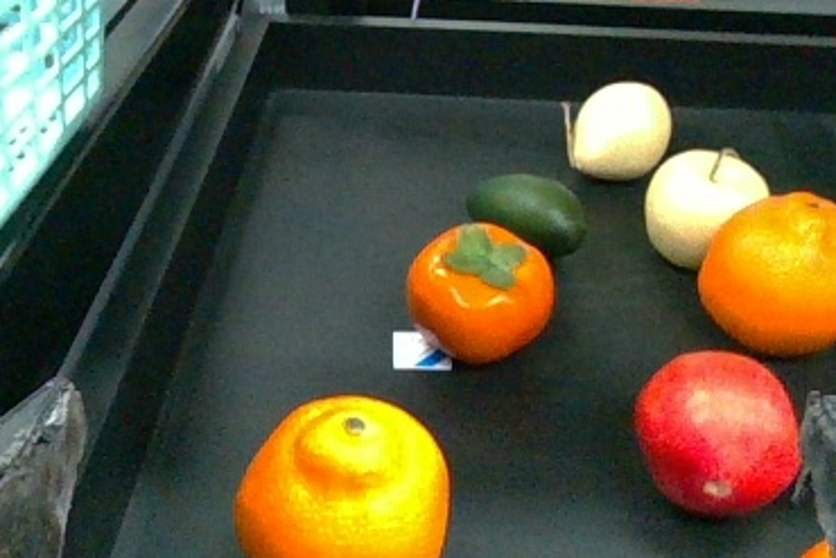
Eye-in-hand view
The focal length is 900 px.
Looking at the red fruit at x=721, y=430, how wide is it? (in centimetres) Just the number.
8.1
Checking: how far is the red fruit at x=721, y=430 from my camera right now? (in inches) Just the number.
17.9
